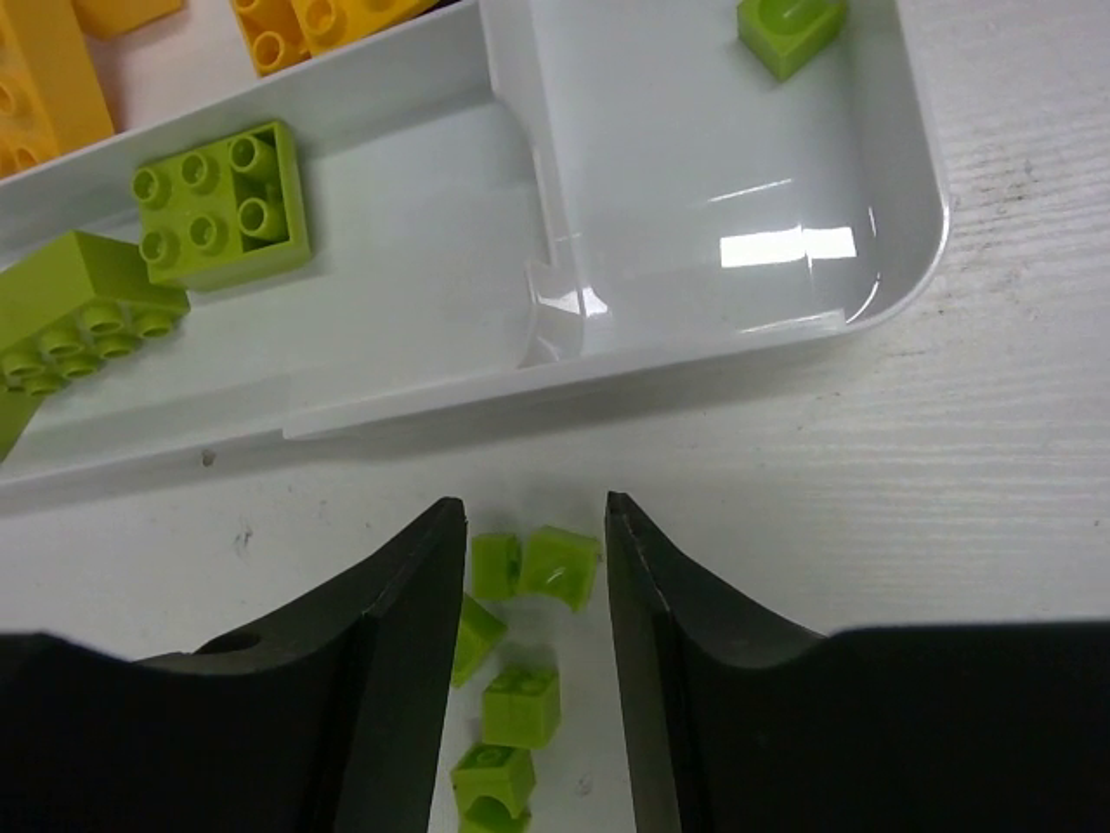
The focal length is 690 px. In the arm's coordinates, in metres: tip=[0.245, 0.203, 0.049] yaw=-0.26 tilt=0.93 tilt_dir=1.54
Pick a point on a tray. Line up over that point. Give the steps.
Tray: at (564, 191)
Spot straight below the gripper: (570, 498)
Gap right in the picture ≈ 0.001 m
Gap up in the picture ≈ 0.077 m
Picture right, in the arm's axes = (cos(yaw), sin(yaw)) = (cos(-0.26), sin(-0.26)) = (0.966, -0.257)
Picture up, in the arm's axes = (-sin(yaw), cos(yaw)) = (0.257, 0.966)
Move = gap right × picture right + gap up × picture up = 0.001 × (0.966, -0.257) + 0.077 × (0.257, 0.966) = (0.021, 0.074) m
Goal = tip + move = (0.245, 0.203) + (0.021, 0.074) = (0.266, 0.277) m
Length of the move = √(0.021² + 0.074²) = 0.077 m
Lined up before moving (within 0.02 m)? 0.077 ≥ 0.02, so no
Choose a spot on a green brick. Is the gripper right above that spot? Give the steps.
Green brick: at (221, 203)
Spot straight below the gripper: (570, 498)
Gap right in the picture ≈ -0.085 m
Gap up in the picture ≈ 0.077 m
Picture right, in the arm's axes = (cos(yaw), sin(yaw)) = (cos(-0.26), sin(-0.26)) = (0.966, -0.257)
Picture up, in the arm's axes = (-sin(yaw), cos(yaw)) = (0.257, 0.966)
Move = gap right × picture right + gap up × picture up = -0.085 × (0.966, -0.257) + 0.077 × (0.257, 0.966) = (-0.062, 0.096) m
Goal = tip + move = (0.245, 0.203) + (-0.062, 0.096) = (0.183, 0.299) m
Length of the move = √((-0.062)² + 0.096²) = 0.114 m
Lined up (within 0.02 m)? 0.114 ≥ 0.02, so no
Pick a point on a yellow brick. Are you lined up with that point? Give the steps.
Yellow brick: at (52, 99)
Spot straight below the gripper: (570, 498)
Gap right in the picture ≈ -0.132 m
Gap up in the picture ≈ 0.108 m
Picture right, in the arm's axes = (cos(yaw), sin(yaw)) = (cos(-0.26), sin(-0.26)) = (0.966, -0.257)
Picture up, in the arm's axes = (-sin(yaw), cos(yaw)) = (0.257, 0.966)
Move = gap right × picture right + gap up × picture up = -0.132 × (0.966, -0.257) + 0.108 × (0.257, 0.966) = (-0.100, 0.138) m
Goal = tip + move = (0.245, 0.203) + (-0.100, 0.138) = (0.145, 0.341) m
Length of the move = √((-0.100)² + 0.138²) = 0.170 m
Lined up (within 0.02 m)? 0.170 ≥ 0.02, so no
